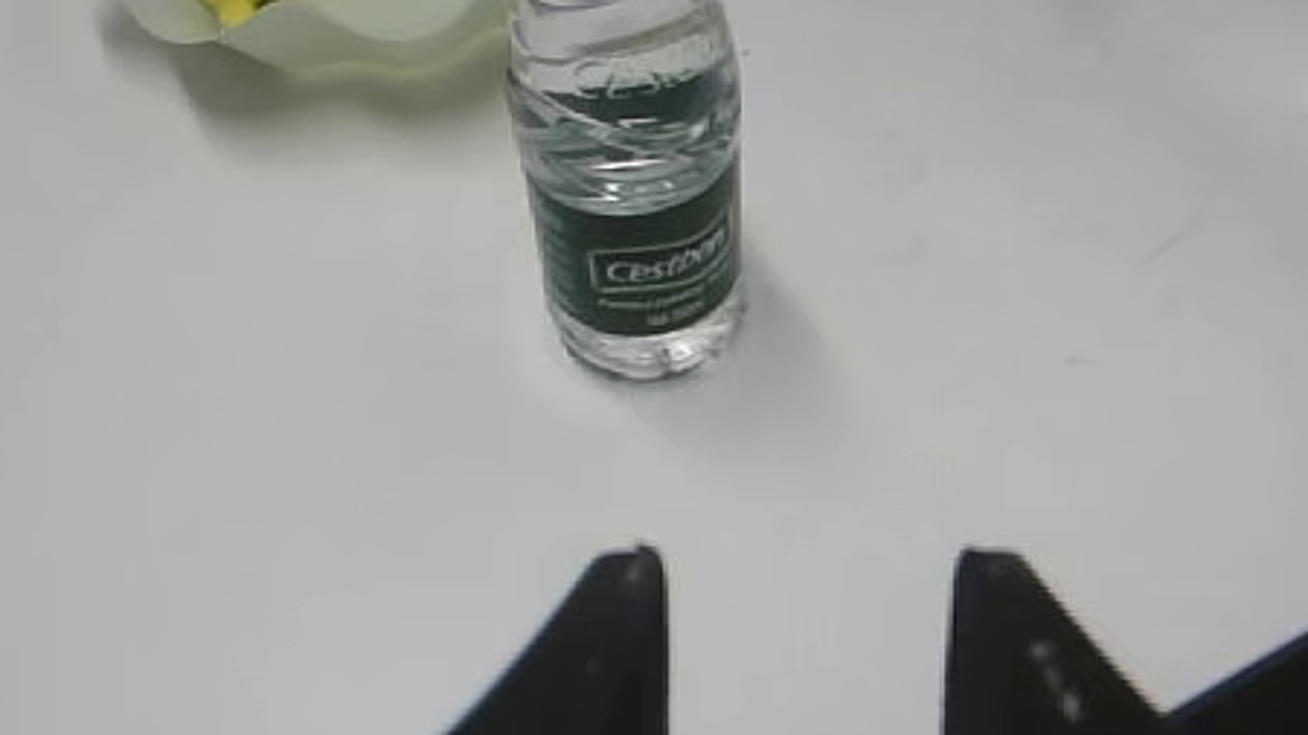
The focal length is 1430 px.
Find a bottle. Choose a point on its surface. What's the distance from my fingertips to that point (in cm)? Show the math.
Where the fingertips would meet: pixel (807, 689), depth ≈ 12.0 cm
Bottle: pixel (620, 47), depth ≈ 32.2 cm
Forward = object depth − fingertip depth = 32.2 − 12.0 = 20.2 cm
Right of the fingertips ≈ -3.8 cm
Down from the fingertips ≈ -8.5 cm
Distance = √(forward² + right² + down²) = √(20.2² + (-3.8)² + (-8.5)²) = 22.2 cm
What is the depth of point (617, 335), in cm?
39.2
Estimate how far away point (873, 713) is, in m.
0.354
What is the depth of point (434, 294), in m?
0.437
